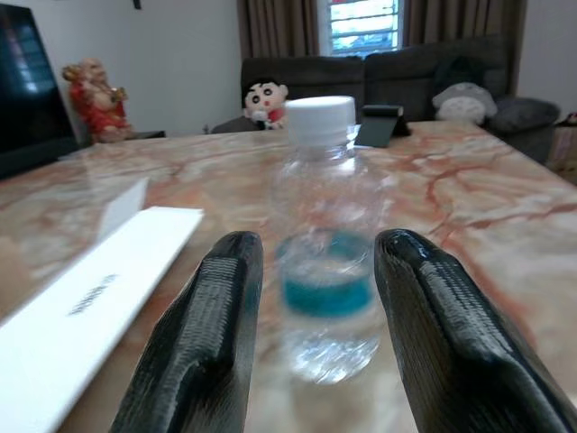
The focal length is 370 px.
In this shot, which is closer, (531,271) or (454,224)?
(531,271)

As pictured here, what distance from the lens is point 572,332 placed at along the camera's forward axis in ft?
0.678

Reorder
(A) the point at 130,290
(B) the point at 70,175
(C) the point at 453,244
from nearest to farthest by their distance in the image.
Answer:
(A) the point at 130,290
(C) the point at 453,244
(B) the point at 70,175

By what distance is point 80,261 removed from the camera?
0.827 ft

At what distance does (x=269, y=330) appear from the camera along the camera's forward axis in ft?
0.763

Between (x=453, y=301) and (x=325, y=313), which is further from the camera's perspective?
(x=325, y=313)

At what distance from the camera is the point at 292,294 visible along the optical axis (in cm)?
17.7

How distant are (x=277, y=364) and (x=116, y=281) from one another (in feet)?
0.368

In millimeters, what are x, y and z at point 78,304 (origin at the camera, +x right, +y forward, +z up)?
(-119, 206, -51)

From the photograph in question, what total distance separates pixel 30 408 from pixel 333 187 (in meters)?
0.151

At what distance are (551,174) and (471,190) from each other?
0.381 ft

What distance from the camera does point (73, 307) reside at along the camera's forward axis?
20.3 centimetres

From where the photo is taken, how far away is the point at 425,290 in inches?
2.67

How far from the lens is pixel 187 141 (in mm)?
863

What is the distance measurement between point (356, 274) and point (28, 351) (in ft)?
0.522

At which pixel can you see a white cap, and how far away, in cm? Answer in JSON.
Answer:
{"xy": [321, 121], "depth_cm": 15.2}

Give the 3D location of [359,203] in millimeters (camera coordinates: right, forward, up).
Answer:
(32, 163, 5)

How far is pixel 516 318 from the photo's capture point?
0.220 meters
